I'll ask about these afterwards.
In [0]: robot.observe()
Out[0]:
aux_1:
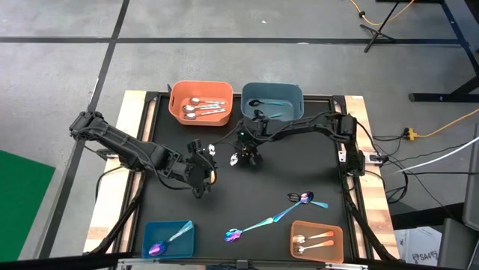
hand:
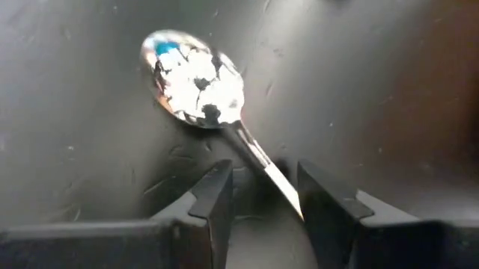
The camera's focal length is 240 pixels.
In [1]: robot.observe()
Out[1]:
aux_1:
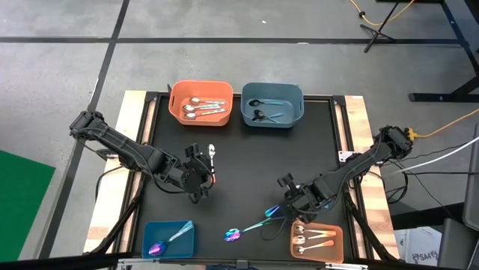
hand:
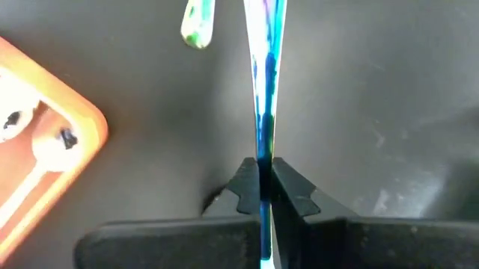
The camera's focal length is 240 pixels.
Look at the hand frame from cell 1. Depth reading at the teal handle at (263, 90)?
approximately 3.5 inches
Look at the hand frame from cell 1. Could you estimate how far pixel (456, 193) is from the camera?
approximately 9.2 inches
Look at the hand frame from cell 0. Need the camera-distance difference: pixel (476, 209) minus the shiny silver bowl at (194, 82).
approximately 1.7 inches
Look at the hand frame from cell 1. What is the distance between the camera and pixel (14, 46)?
approximately 5.9 inches
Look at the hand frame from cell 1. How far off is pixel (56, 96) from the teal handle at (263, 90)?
approximately 4.9 inches
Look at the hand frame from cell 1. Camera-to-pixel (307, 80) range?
approximately 7.5 inches
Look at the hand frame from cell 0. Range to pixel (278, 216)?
approximately 4.5 inches
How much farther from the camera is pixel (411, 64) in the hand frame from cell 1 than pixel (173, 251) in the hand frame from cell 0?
6.7 inches
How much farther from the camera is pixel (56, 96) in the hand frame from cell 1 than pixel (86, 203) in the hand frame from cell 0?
1.7 inches
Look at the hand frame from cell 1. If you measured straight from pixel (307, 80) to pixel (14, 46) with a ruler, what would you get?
approximately 7.8 inches
